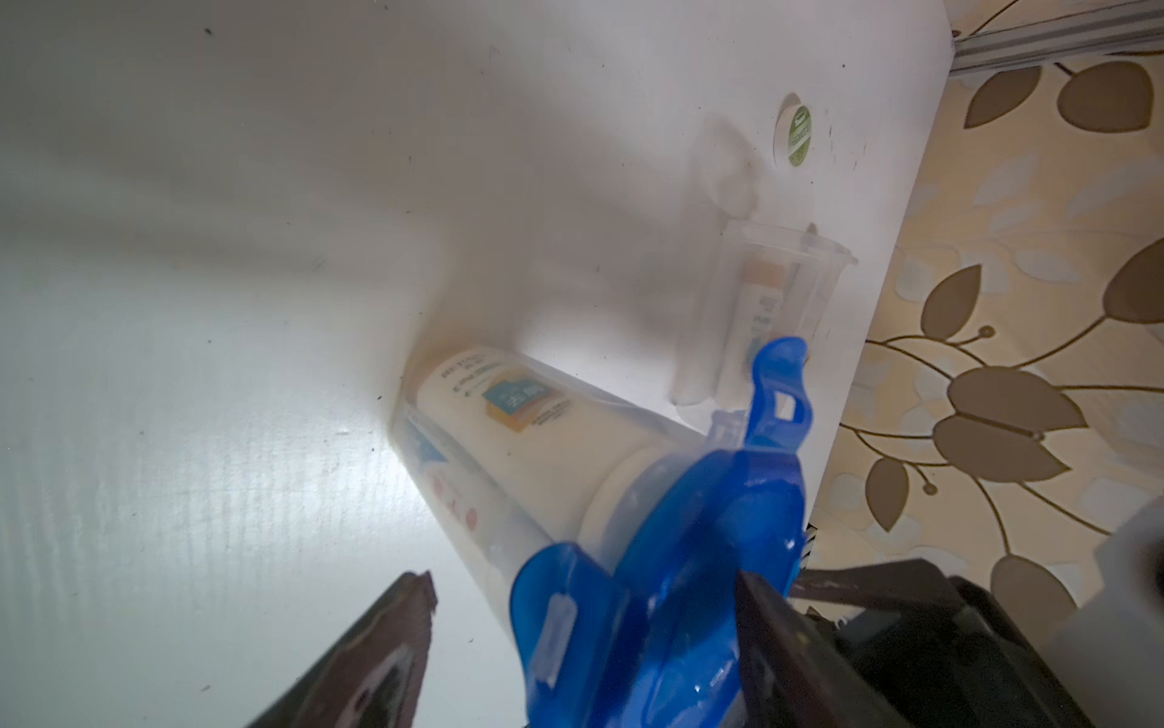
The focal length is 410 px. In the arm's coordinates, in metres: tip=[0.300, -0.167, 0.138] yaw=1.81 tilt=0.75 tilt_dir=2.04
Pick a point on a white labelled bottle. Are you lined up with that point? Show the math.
White labelled bottle: at (502, 403)
Going straight down, the gripper lands at: (579, 591)
Offset right in the picture ≈ 0.018 m (as if seen from straight overhead; perspective puts the point's pixel left of the landing spot)
Offset up in the picture ≈ 0.020 m
Picture right, in the arm's axes = (cos(yaw), sin(yaw)) = (cos(1.81), sin(1.81)) = (-0.237, 0.972)
Picture up, in the arm's axes = (-sin(yaw), cos(yaw)) = (-0.972, -0.237)
Move = offset right × picture right + offset up × picture up = 0.018 × (-0.237, 0.972) + 0.020 × (-0.972, -0.237) = (-0.024, 0.013) m
Goal = tip + move = (0.300, -0.167) + (-0.024, 0.013) = (0.276, -0.154) m
Distance to move = √((-0.024)² + 0.013²) = 0.027 m
Lined up (within 0.02 m)? 0.027 ≥ 0.02, so no
